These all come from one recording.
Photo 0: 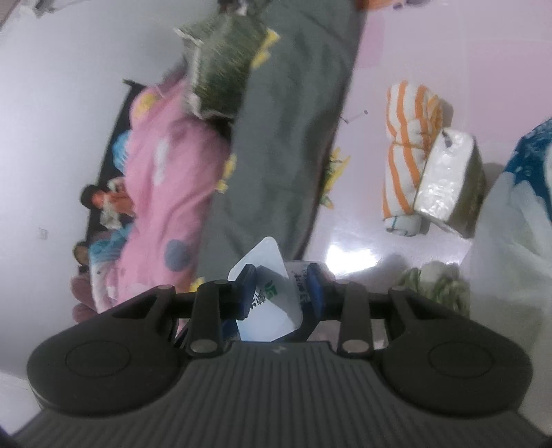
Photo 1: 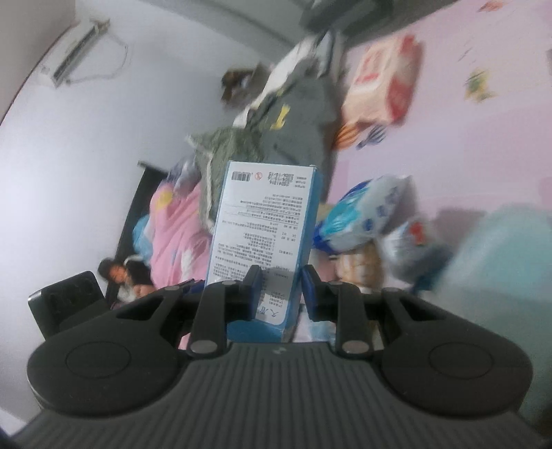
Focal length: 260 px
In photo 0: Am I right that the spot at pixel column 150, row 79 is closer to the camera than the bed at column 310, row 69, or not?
Nope

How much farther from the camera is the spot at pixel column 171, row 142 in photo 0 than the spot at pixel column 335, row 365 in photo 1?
18 inches

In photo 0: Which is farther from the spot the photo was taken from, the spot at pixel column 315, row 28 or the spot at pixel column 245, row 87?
The spot at pixel column 245, row 87

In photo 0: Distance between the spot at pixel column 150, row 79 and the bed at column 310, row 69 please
97 inches

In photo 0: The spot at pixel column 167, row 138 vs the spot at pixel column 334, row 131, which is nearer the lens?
The spot at pixel column 334, row 131

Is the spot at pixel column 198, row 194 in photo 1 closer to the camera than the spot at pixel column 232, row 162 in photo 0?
Nope

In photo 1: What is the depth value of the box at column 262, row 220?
6 inches

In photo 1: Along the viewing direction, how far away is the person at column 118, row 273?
73 inches

